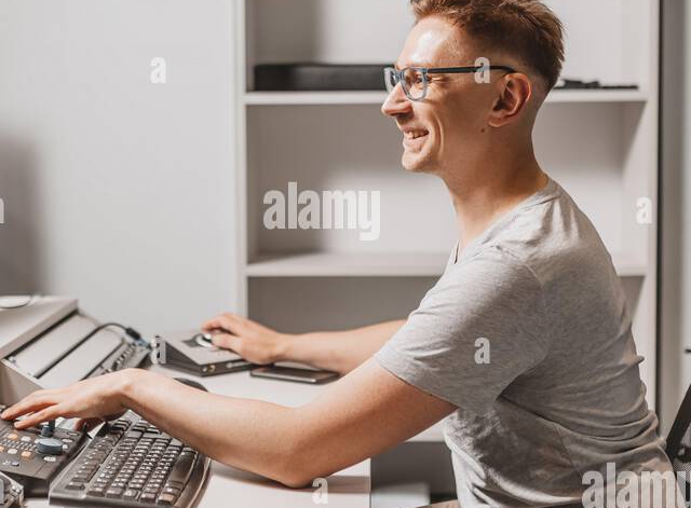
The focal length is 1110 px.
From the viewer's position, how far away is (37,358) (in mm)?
1944

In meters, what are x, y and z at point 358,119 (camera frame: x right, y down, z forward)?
(0.03, -0.34, 2.80)

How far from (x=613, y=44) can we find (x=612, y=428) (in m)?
1.49

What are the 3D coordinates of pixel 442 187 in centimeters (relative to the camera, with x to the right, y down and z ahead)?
(24, -17, 279)

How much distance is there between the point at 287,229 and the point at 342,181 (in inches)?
7.4

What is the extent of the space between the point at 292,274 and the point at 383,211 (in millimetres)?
371

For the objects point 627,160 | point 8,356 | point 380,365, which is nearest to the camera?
point 380,365

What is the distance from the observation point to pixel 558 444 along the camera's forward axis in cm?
149

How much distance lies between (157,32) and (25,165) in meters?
0.47

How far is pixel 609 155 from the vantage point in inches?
110

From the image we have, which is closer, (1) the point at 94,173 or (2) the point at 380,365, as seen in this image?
(2) the point at 380,365

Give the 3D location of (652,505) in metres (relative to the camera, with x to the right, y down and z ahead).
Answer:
(0.41, 0.34, 1.49)

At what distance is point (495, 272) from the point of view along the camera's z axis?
1417 millimetres

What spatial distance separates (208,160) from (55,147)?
390 millimetres

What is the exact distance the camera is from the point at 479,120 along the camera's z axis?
1582mm

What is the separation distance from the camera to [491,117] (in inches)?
62.2

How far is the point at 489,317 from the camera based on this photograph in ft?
4.59

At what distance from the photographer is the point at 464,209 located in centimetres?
164

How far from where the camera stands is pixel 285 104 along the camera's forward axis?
105 inches

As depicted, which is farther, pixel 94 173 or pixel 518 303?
pixel 94 173

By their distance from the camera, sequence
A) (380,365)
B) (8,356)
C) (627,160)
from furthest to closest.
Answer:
(627,160) > (8,356) > (380,365)

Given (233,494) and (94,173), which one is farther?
(94,173)

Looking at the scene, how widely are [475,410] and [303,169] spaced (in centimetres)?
150
